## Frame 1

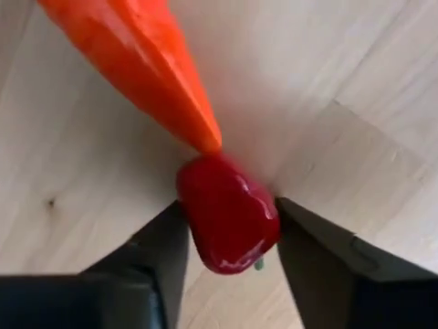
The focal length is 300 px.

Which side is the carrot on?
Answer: left
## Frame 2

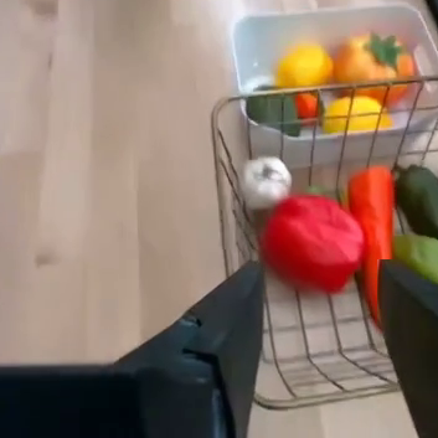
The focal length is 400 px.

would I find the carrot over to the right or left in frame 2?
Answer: right
